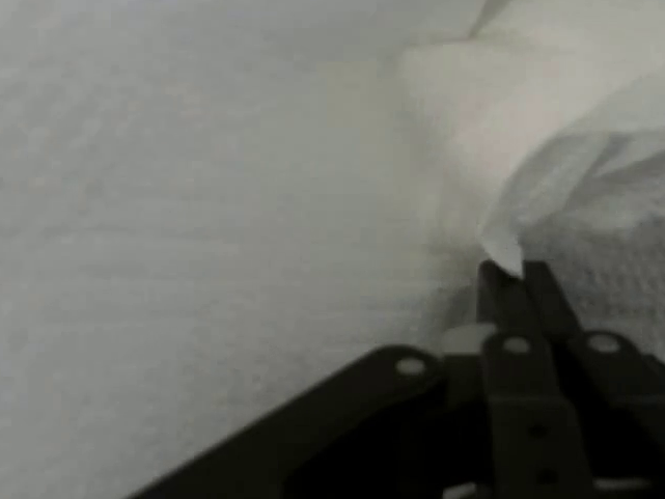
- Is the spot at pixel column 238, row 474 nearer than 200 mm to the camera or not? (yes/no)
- yes
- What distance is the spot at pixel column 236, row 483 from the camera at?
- approximately 96 mm
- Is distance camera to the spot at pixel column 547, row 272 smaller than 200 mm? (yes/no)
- yes
